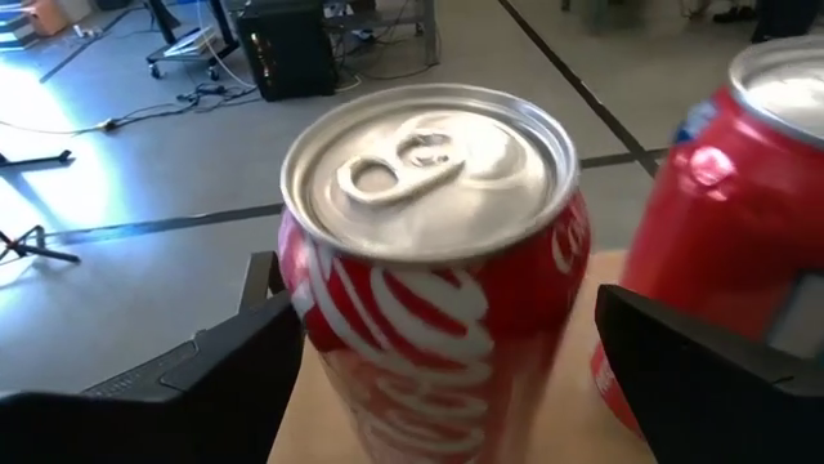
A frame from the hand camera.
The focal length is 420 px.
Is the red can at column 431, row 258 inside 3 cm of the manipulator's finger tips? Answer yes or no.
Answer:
No
